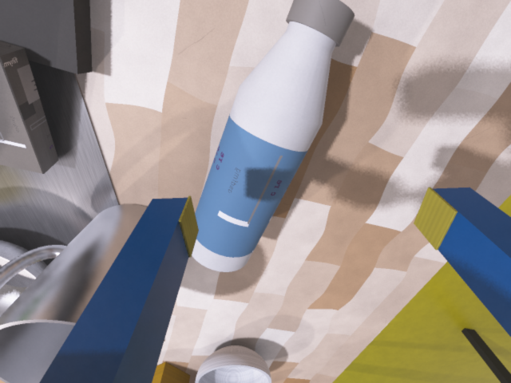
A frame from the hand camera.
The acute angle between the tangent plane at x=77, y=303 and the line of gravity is 0 degrees.
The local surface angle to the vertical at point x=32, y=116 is 0 degrees.
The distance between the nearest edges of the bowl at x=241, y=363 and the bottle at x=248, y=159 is 15.5 cm.
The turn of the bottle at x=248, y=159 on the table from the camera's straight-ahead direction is 26 degrees.
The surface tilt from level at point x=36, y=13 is 0 degrees.
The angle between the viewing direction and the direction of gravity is 30 degrees.
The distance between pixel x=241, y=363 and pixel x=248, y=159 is 24.7 cm.
